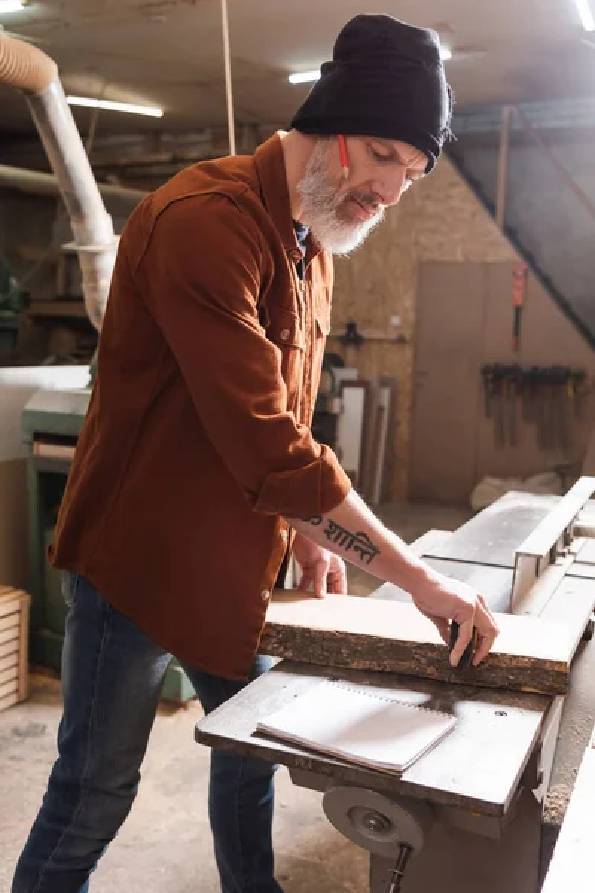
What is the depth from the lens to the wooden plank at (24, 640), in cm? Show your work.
Edge pixels: (24, 591), (23, 701)
True size parallel to the image plane ≈ 36.2 cm
Apparent size = √((24 − 23)² + (701 − 591)²) = 110 px
Focal length ≈ 850 px
Distance = focal length × true size ÷ apparent size = 850 × 36.2 ÷ 110 = 279.7 cm
